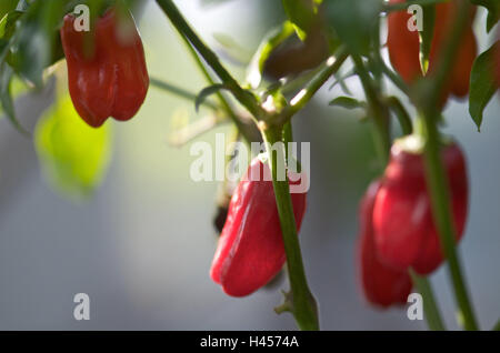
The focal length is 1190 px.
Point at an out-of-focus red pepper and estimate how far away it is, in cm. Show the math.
Position in the image: (252, 234)
Edge pixels: (236, 295), (267, 164)
Apparent size = sqrt((267 - 236)**2 + (295 - 164)**2) = 135 px
Real size ~ 7.1 cm
Depth = focal length * real size / apparent size = 1190 * 7.1 / 135 = 62.6 cm
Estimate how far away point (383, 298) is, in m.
0.72
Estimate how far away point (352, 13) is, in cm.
46.6
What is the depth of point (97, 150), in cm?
86.5
